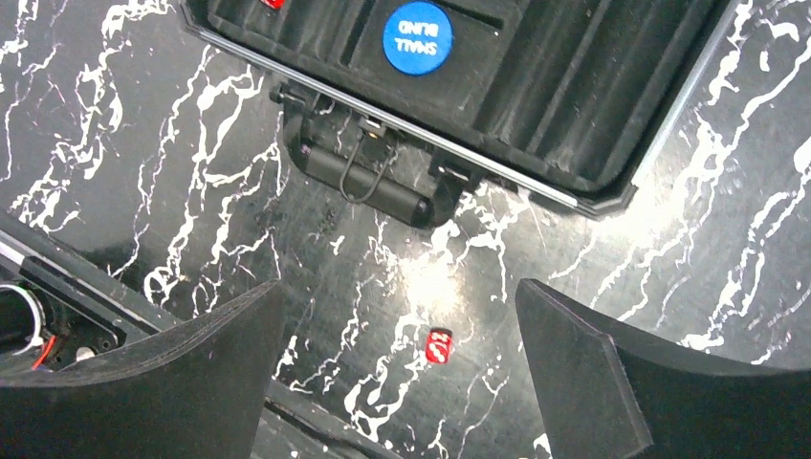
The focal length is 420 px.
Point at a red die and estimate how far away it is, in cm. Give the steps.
Position in the image: (440, 337)
Opposite edges: (435, 362), (441, 329)
Size in the image = √((441 - 435)² + (362 - 329)²) = 34 px
True size ≈ 2.5 cm
Depth = focal length × true size / size in the image = 420 × 2.5 / 34 = 30.9 cm
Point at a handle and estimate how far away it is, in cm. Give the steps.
Position in the image: (421, 210)
Opposite edges: (284, 142), (454, 210)
Size in the image = √((454 - 284)² + (210 - 142)²) = 183 px
True size ≈ 13.7 cm
Depth = focal length × true size / size in the image = 420 × 13.7 / 183 = 31.4 cm
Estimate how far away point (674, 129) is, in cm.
27.6
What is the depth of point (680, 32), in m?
0.237
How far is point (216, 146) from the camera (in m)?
0.339
